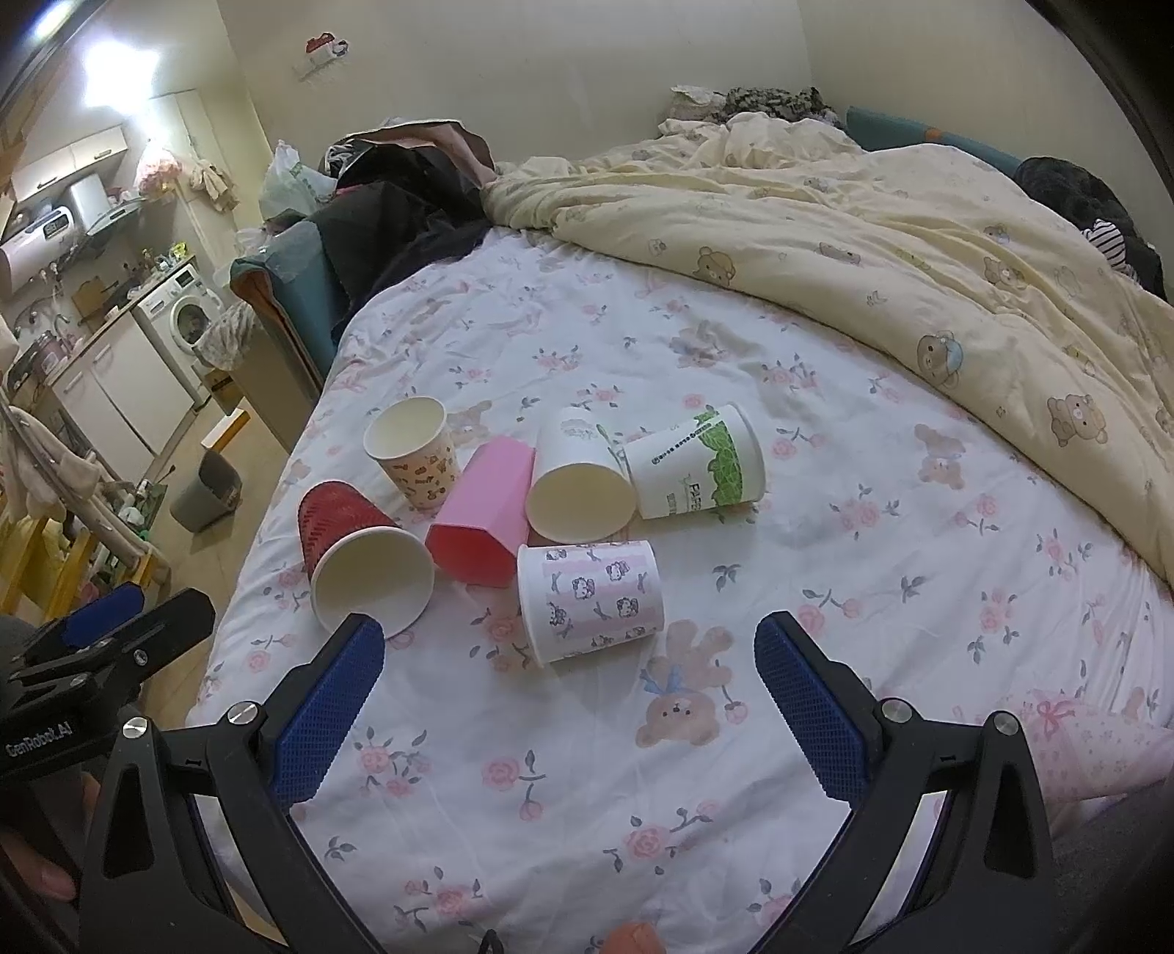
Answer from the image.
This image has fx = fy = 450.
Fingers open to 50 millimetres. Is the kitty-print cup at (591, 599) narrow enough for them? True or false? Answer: False.
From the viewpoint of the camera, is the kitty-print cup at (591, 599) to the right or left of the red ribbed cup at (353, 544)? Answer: Right.
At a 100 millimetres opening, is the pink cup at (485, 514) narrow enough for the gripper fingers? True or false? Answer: True.
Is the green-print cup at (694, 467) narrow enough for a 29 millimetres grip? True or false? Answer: False.
